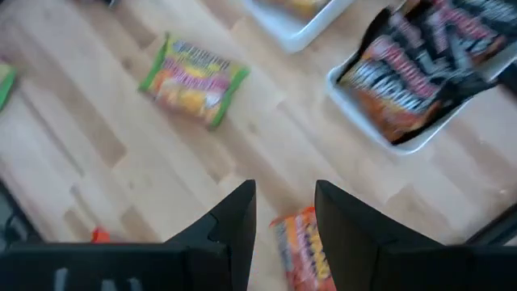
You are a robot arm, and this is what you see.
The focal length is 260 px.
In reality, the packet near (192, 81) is 13.9 centimetres wide.
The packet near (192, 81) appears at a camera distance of 39.6 centimetres.
